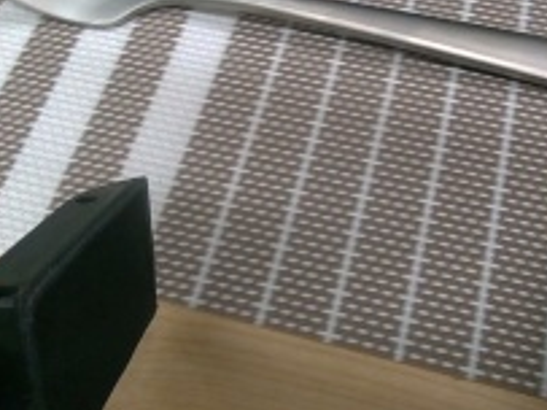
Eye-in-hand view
1. Range to the fork @ (297, 4)?
A) 45 cm
B) 12 cm
C) 24 cm
D) 85 cm
B
2. The spot at pixel (340, 384) — depth?
A) 20 cm
B) 41 cm
C) 10 cm
D) 5 cm
C
3. What distance separates the spot at pixel (171, 387) from the camera?
A) 10 cm
B) 5 cm
C) 21 cm
A
